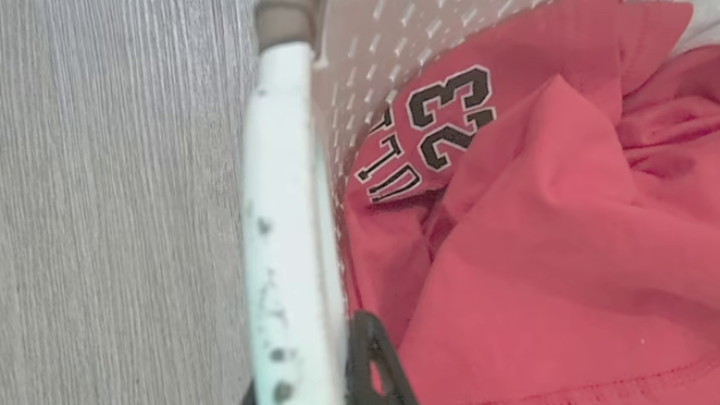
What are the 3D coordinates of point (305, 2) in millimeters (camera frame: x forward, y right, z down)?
(89, -9, -32)

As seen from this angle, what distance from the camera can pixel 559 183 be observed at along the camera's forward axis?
14.6cm

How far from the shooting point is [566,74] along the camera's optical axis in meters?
0.181

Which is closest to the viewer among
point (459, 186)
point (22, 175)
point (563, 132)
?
point (563, 132)

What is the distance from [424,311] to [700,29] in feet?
0.491

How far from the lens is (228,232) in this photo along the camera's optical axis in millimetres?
328

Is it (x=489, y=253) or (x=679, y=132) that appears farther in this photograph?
(x=679, y=132)

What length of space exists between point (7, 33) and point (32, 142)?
6.7cm

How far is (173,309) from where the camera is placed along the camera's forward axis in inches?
12.43

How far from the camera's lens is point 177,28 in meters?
0.336

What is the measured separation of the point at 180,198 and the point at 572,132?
0.244 meters

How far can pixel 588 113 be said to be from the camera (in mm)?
155

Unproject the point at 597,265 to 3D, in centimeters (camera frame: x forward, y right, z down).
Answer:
(14.8, 6.6, 1.7)

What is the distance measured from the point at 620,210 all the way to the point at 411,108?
7.6 centimetres

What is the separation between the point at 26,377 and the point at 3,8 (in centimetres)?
22.2

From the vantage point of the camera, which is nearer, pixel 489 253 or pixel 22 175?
pixel 489 253

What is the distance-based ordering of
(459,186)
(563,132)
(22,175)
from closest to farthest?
(563,132), (459,186), (22,175)

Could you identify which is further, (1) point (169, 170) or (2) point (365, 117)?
(1) point (169, 170)

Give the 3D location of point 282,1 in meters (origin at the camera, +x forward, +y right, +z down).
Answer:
(0.088, -0.013, -0.032)

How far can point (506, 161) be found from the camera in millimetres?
167

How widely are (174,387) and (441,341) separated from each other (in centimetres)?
21.7

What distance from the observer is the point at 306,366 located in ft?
0.214

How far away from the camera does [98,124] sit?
321mm
